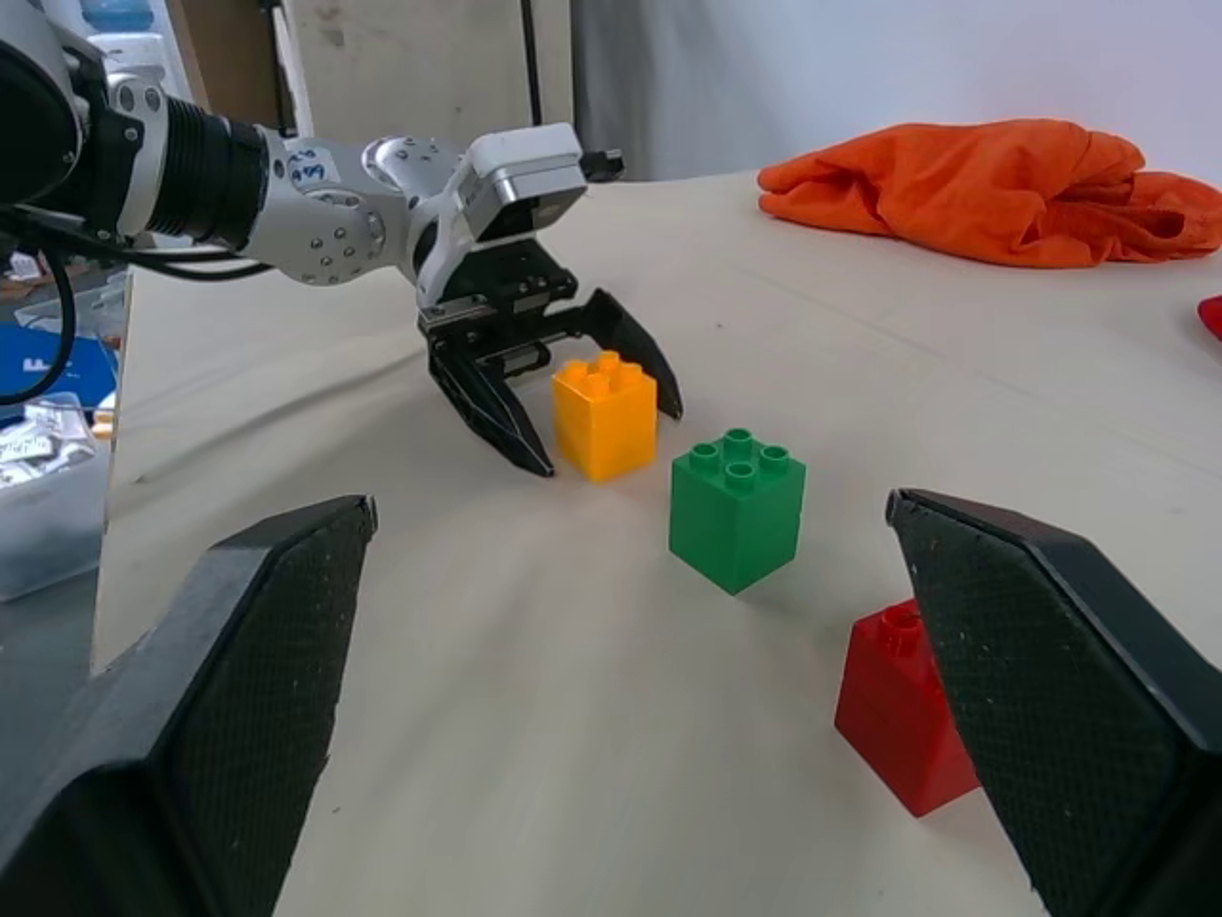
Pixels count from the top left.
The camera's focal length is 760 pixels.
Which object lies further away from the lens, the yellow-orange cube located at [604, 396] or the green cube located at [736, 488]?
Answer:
The yellow-orange cube sits farther back.
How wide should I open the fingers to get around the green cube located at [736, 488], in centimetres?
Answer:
It measures about 4 centimetres.
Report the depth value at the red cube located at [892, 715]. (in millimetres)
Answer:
Maybe 177 millimetres.
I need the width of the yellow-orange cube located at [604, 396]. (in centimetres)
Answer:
Just about 4 centimetres.
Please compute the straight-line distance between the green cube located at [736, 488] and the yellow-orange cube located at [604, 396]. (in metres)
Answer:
About 0.08 metres apart.
